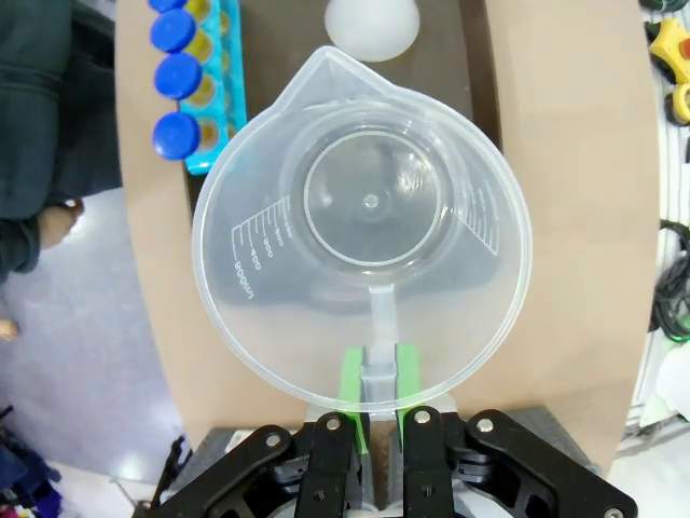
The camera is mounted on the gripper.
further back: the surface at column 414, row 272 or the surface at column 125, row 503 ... the surface at column 125, row 503
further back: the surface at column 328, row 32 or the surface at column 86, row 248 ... the surface at column 86, row 248
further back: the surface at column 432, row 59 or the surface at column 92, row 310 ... the surface at column 92, row 310
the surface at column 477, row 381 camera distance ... 0.41 metres
